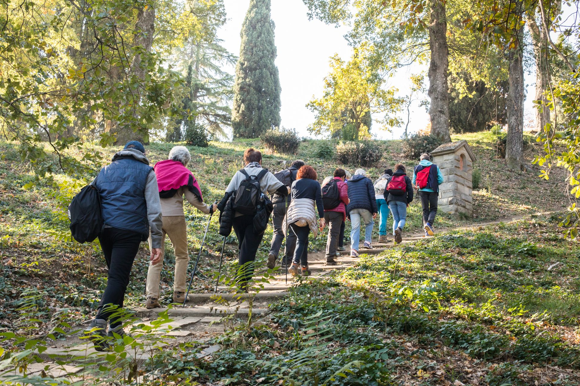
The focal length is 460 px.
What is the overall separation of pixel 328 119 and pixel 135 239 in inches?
1113

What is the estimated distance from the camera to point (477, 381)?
3.74 meters

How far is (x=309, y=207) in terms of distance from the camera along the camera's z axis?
7.56 meters

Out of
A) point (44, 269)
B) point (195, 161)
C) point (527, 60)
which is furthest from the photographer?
point (527, 60)

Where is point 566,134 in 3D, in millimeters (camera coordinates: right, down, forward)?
(3608, -767, 6056)

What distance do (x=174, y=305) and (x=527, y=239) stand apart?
808cm

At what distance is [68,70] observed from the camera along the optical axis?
5.96 meters

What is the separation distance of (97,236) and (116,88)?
2.41 m

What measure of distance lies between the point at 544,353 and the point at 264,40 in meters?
32.1

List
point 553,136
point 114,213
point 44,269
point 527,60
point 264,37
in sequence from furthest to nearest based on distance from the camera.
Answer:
point 264,37 → point 527,60 → point 44,269 → point 553,136 → point 114,213

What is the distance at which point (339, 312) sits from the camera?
505 centimetres

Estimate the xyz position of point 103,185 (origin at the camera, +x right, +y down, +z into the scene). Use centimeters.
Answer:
(-183, -8, 450)

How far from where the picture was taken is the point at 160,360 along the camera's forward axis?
342 centimetres

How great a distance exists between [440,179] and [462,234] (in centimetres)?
171

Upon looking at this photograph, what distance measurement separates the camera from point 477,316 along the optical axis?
5.11 meters

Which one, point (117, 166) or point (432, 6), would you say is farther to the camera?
point (432, 6)

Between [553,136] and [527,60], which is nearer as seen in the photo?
[553,136]

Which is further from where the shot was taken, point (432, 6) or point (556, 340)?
point (432, 6)

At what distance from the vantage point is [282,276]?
27.1ft

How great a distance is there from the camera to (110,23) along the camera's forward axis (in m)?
5.68

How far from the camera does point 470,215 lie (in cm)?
1488

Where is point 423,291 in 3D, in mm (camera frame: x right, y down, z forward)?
(1532, 1130, 5285)

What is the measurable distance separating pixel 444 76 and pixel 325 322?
18.7m
